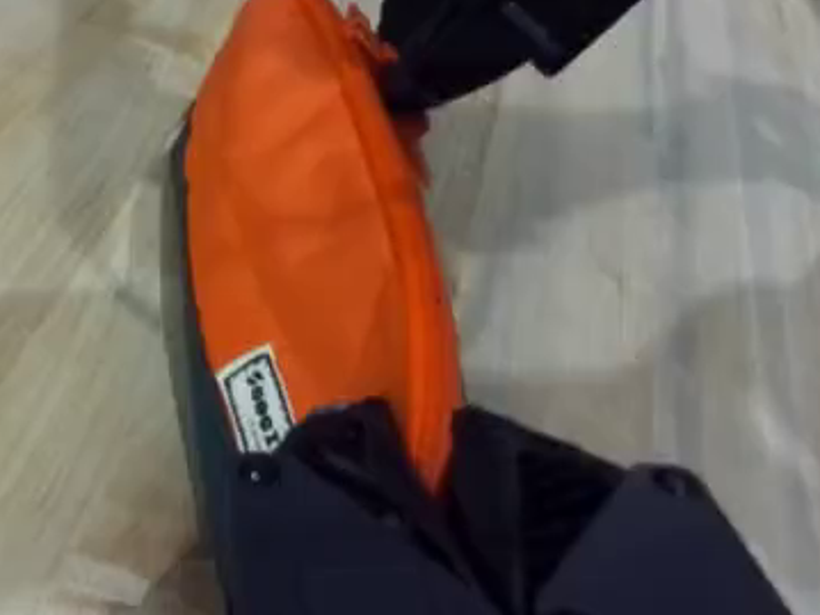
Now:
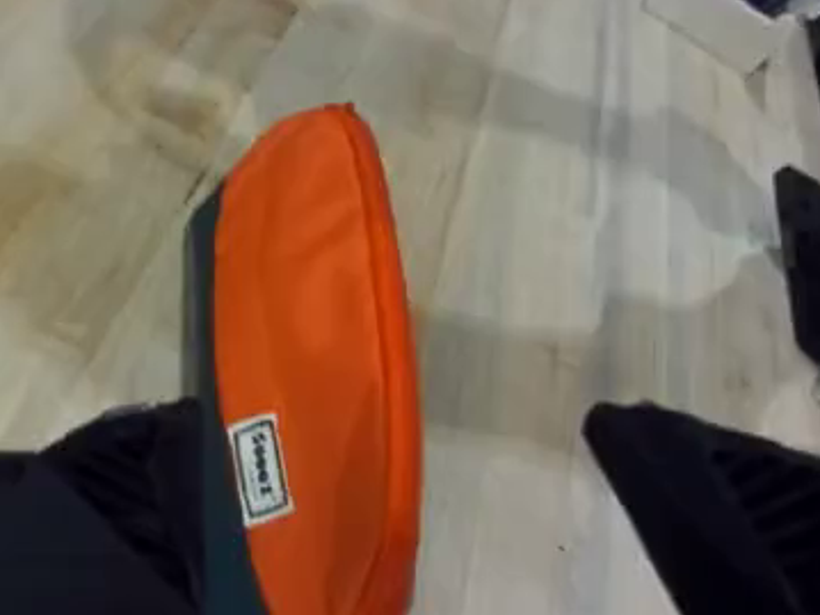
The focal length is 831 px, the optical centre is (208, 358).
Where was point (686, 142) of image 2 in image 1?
[751, 65]
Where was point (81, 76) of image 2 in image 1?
out of view
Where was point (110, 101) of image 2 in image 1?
[93, 24]
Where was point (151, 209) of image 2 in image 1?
[139, 129]
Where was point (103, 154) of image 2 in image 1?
[84, 75]
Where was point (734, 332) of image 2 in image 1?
out of view
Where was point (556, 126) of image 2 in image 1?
[601, 50]
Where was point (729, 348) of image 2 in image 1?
out of view
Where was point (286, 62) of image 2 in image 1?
out of view
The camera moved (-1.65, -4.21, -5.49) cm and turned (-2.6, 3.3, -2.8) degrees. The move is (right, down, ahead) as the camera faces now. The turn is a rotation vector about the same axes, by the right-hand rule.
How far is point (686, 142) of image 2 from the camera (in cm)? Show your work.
Same point in image 1: (751, 65)
Lens distortion: small
Without the rotation = (751, 65) rotated by (2.6, -3.3, 2.8) degrees = (707, 59)
Disparity in y = 59 - 142 = -83 px
Pixels from centre = 59 - 358 = -299 px
Depth = (focal length * move down - pixels from centre * move ahead) / disparity = (831 * (-4.21) - (-299) * (-5.49)) / (-83) = (-3498.51 - 1641.51) / (-83) = -5140.02 / (-83) = 61.9 cm
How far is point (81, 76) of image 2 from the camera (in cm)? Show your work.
Same point in image 1: out of view, so can't triangulate
Depth ~ 42.9 cm
